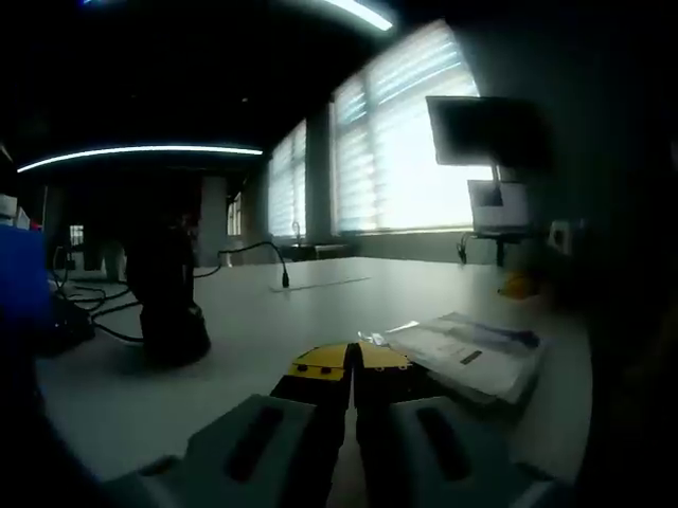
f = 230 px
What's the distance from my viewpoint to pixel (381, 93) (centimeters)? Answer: Approximately 192.4 centimeters.
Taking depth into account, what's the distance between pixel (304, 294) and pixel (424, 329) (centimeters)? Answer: Approximately 30.9 centimeters.
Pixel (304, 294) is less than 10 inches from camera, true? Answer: No.
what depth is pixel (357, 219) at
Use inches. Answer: Approximately 91.0 inches.
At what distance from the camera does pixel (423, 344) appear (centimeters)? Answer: Approximately 20.0 centimeters.
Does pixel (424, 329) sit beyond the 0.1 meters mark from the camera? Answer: Yes.
